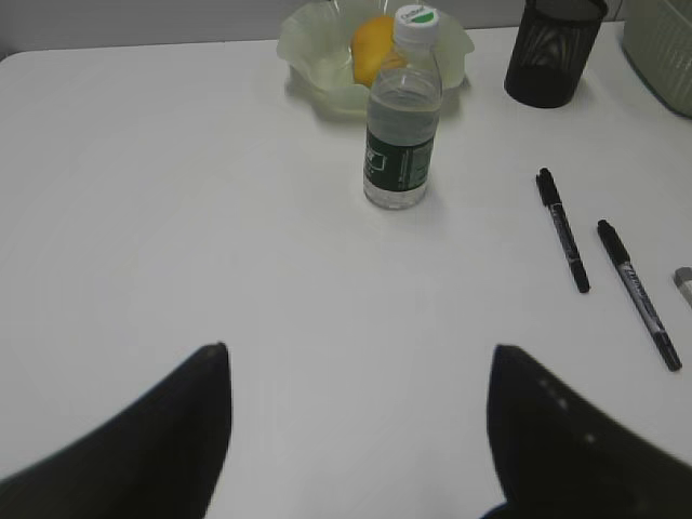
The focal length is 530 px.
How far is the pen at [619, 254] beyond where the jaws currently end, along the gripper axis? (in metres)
0.320m
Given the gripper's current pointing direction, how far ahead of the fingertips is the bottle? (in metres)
0.317m
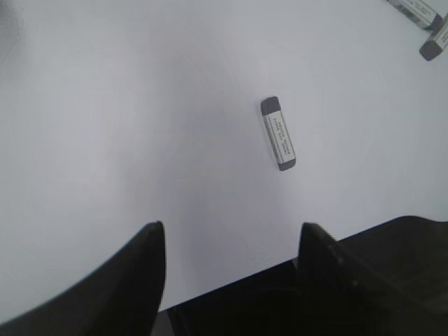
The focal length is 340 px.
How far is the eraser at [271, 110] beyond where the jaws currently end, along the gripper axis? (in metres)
0.184m
